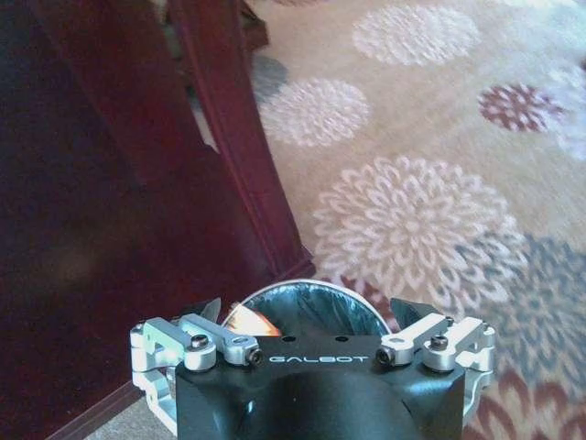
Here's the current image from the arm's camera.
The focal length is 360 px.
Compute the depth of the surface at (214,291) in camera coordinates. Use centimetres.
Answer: 66.3 cm
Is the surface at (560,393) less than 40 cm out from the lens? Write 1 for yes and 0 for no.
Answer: 0
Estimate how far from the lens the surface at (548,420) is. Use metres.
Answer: 0.541 m
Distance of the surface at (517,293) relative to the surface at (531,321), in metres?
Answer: 0.053 m
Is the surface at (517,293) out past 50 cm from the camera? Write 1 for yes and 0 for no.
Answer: 1
